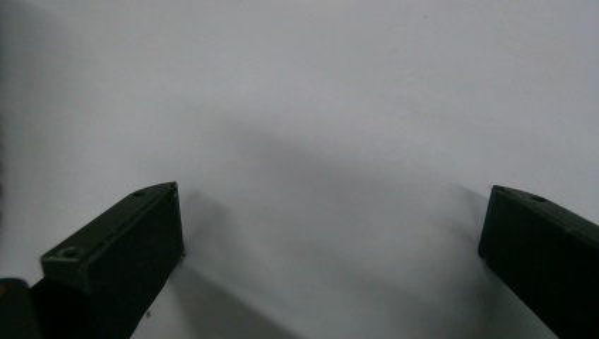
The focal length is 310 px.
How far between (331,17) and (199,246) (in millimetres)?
120

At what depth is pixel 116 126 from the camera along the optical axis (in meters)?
0.121

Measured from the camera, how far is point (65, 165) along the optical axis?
0.378 feet

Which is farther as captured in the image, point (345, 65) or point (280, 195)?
point (345, 65)

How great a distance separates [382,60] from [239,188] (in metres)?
0.083

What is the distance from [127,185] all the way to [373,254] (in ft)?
0.300

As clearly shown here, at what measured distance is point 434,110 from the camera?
0.124m

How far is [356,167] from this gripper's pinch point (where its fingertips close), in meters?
0.015

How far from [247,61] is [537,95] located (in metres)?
0.124

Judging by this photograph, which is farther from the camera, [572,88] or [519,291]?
[572,88]

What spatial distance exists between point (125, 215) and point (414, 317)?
90mm

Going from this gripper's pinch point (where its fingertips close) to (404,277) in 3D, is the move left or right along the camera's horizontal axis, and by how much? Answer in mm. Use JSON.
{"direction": "right", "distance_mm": 26}

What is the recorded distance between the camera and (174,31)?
0.467 feet

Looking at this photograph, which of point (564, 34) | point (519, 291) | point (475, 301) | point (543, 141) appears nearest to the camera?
point (519, 291)

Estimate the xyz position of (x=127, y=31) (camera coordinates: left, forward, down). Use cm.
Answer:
(8.0, 14.3, -6.5)

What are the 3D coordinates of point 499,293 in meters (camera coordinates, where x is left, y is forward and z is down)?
(-0.056, 0.085, 0.035)

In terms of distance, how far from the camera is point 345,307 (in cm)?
9.9

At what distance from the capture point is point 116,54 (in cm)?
13.6

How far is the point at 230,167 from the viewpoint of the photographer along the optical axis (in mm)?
113

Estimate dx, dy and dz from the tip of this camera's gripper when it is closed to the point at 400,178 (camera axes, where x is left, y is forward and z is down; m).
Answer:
(-0.029, 0.001, -0.003)

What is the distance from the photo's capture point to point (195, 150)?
116mm

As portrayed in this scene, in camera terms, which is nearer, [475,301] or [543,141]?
[475,301]

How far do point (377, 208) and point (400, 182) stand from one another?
0.013m

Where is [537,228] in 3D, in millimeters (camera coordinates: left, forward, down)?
(-55, 70, 13)

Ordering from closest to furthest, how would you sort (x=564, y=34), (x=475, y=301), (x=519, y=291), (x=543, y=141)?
(x=519, y=291) → (x=475, y=301) → (x=543, y=141) → (x=564, y=34)

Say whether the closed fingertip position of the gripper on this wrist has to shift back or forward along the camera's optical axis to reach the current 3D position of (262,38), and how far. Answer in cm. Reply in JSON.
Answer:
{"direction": "forward", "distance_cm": 2.8}

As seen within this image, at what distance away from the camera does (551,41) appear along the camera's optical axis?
14.1 centimetres
